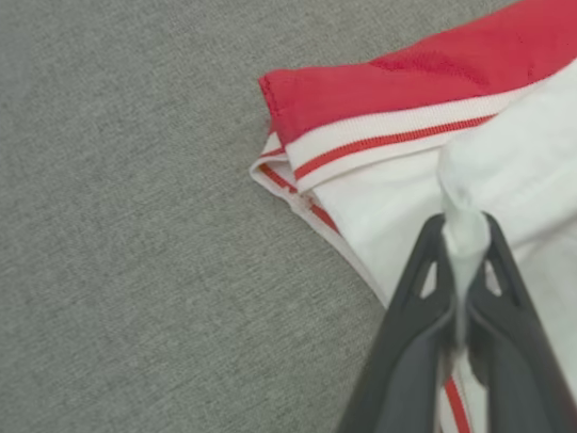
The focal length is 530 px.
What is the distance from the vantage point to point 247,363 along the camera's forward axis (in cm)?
18.5

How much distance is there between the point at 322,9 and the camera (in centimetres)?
21.3

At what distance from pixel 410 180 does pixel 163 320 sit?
0.320ft

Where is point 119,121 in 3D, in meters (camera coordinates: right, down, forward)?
(-0.062, -0.037, 0.223)

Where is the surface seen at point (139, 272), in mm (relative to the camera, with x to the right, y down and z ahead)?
(-50, 19, 203)

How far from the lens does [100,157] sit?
0.220 m

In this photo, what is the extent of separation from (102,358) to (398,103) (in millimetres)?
132

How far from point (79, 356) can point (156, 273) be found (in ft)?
0.120

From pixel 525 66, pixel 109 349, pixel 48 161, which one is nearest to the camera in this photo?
pixel 525 66

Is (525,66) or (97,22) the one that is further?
(97,22)

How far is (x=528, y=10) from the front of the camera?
0.605 ft

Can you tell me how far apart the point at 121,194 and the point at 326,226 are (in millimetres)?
78

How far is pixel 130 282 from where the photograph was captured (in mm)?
203

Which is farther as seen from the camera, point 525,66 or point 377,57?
point 377,57

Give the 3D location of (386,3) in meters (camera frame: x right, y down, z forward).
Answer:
(0.039, -0.087, 0.206)

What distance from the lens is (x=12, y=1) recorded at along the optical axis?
25.9 cm

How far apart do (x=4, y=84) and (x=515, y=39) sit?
0.206m

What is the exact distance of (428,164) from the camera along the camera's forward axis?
0.164 m

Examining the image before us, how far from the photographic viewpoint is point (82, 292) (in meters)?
0.207

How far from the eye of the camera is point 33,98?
23.7 centimetres

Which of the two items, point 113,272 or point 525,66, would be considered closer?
point 525,66

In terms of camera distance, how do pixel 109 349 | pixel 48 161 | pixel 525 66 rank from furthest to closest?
pixel 48 161
pixel 109 349
pixel 525 66

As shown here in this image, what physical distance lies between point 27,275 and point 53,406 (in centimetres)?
4.7
